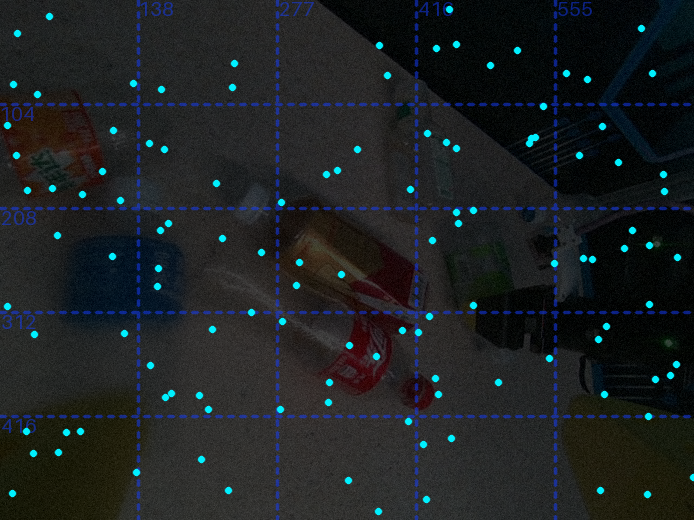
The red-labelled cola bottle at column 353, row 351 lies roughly 22.3cm from the fingertips.
